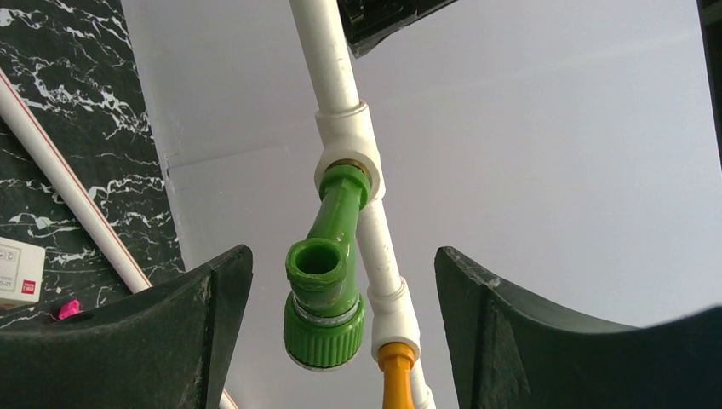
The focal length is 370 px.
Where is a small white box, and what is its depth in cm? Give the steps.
Position in the image: (17, 272)
Edge pixels: (22, 242), (22, 304)
Size in pixels = 304 - 242 = 62 px
True size: about 5.8 cm
Depth = focal length * true size / size in pixels = 370 * 5.8 / 62 = 34.6 cm
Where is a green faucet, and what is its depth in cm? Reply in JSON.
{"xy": [327, 290], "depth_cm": 12.1}
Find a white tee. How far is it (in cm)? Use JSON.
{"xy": [348, 145], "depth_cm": 20.8}
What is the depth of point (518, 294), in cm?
9.3
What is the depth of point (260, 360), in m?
0.705
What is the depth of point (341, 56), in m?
0.206
